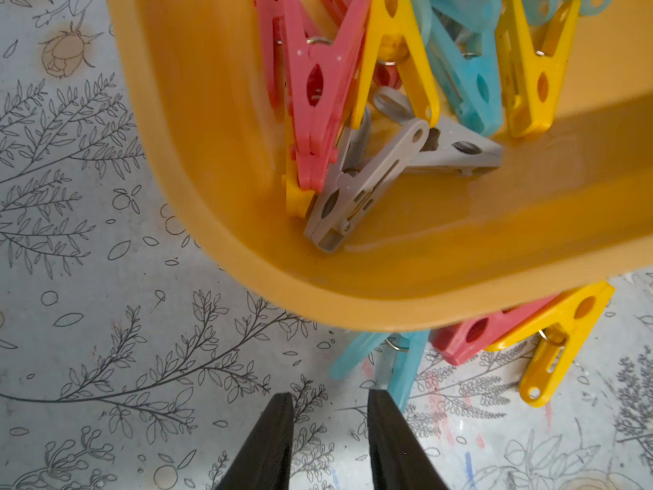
Prompt: Which way, right or left, would I slide the gripper in a photo edit to move it toward the red-pink clothespin at x=459, y=341?
Response: right

Prompt: After rotating the image 360 degrees, does the red-pink clothespin at x=459, y=341 appear to the left of the red clothespin at x=320, y=63?
Response: no

Prompt: If only the right half of the picture were kept, would the part of the centre-frame yellow-orange plastic tub at x=448, y=242 be cropped out?
Response: no

